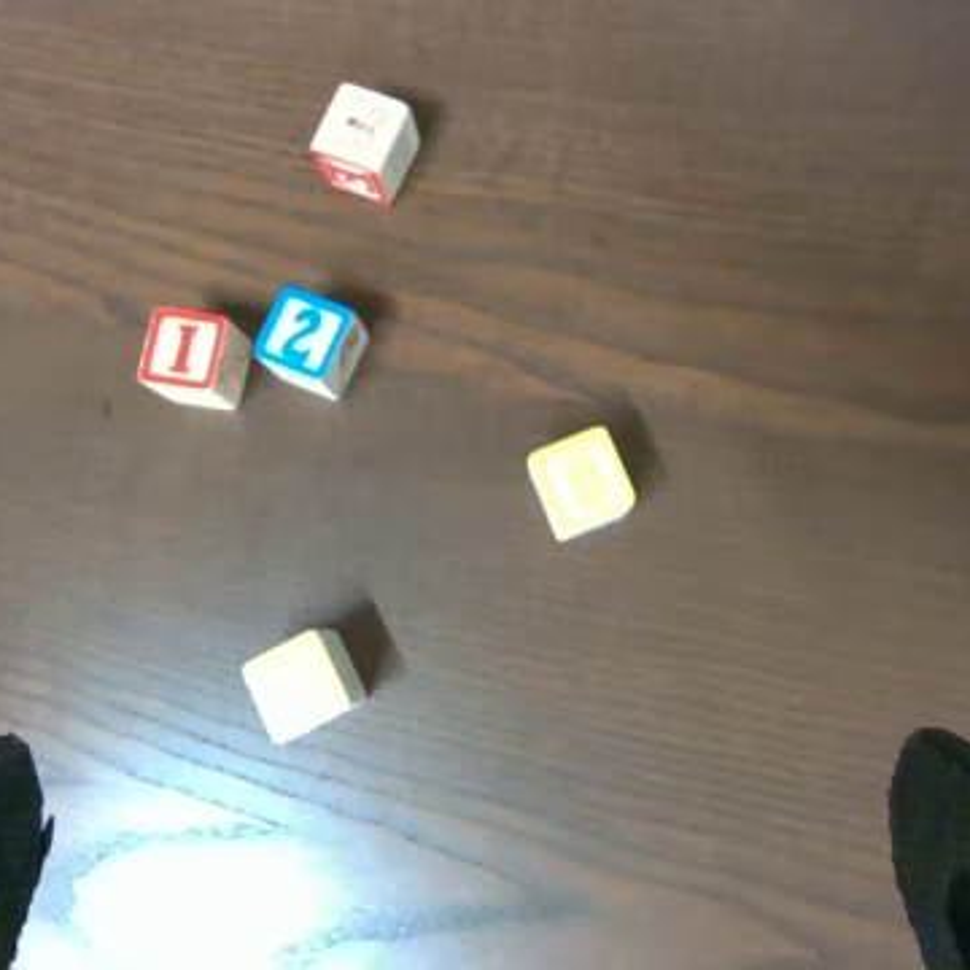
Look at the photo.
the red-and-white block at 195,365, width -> Roughly 4.0 centimeters.
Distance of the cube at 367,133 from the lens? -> Roughly 33.4 centimeters.
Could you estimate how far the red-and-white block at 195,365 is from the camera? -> Roughly 32.7 centimeters.
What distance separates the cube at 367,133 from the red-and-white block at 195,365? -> Roughly 11.0 centimeters.
